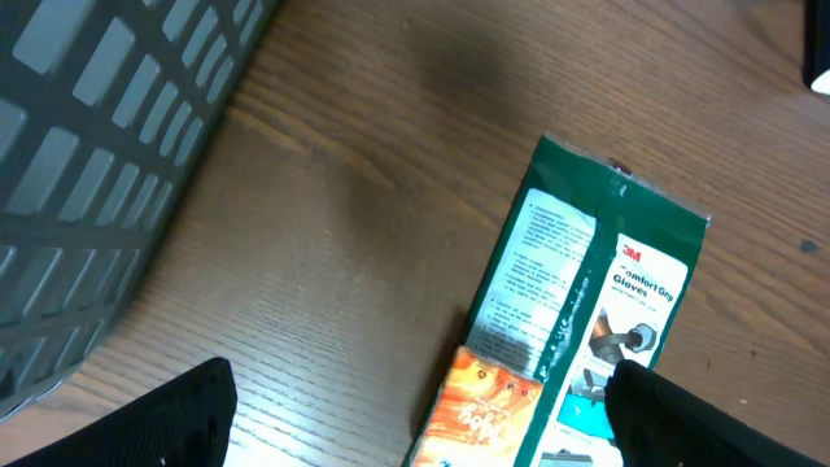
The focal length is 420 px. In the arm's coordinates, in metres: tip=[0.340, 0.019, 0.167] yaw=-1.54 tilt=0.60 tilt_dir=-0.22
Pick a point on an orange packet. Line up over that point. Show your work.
Orange packet: pixel (488, 397)
Where the gripper would land: (367, 320)
Gap right in the image ≈ 0.066 m
Gap up in the image ≈ -0.038 m
Image right, in the arm's axes = (cos(yaw), sin(yaw)) = (cos(-1.54), sin(-1.54)) = (0.031, -1.000)
Image up, in the arm's axes = (-sin(yaw), cos(yaw)) = (1.000, 0.031)
Move = gap right * image right + gap up * image up = 0.066 * (0.031, -1.000) + (-0.038) * (1.000, 0.031) = (-0.036, -0.067) m
New position = tip + move = (0.340, 0.019) + (-0.036, -0.067) = (0.304, -0.048) m
Distance to move = sqrt((-0.036)^2 + (-0.067)^2) = 0.076 m
Already lined up (within 0.02 m)? 0.076 >= 0.02, so no
